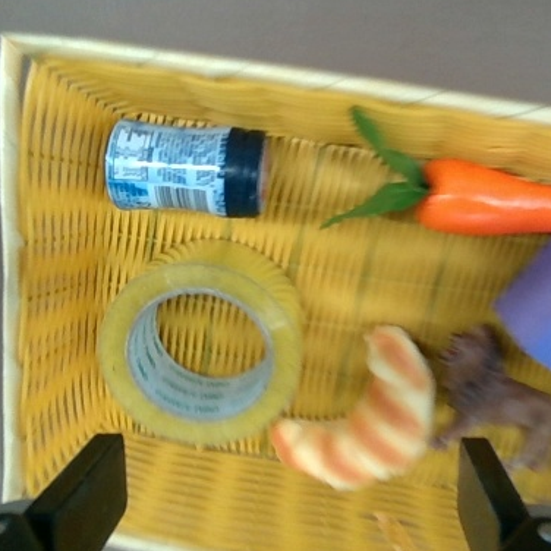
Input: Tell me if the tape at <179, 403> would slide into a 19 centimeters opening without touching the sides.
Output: yes
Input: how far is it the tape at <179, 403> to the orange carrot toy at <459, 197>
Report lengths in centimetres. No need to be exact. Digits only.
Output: 20
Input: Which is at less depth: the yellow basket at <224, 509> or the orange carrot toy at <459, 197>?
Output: orange carrot toy
